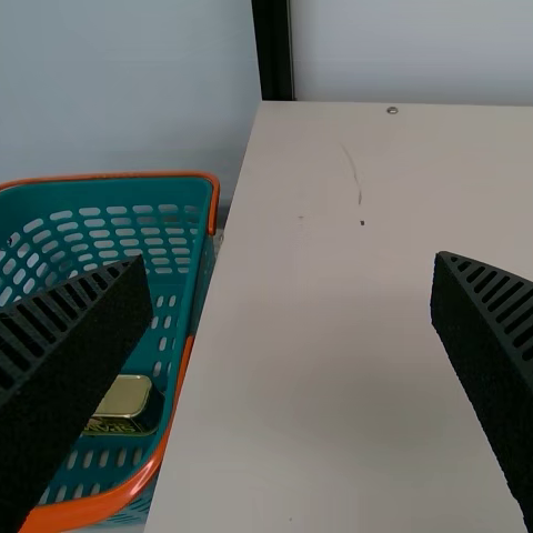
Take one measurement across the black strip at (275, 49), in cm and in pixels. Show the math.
Actual size: about 3.8 cm
Edge pixels: (257, 51), (290, 49)
Size in the image = sqrt((290 - 257)^2 + (51 - 49)^2) = 33 px
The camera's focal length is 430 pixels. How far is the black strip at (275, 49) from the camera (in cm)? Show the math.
Distance from the camera = focal length * actual size / size in the image = 430 * 3.8 / 33 = 49.5 cm
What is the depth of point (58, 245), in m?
0.569
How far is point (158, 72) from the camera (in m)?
0.581
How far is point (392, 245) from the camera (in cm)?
38.7
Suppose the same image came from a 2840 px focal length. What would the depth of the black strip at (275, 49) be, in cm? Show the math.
Distance from the camera = focal length * actual size / size in the image = 2840 * 3.8 / 33 = 327.0 cm
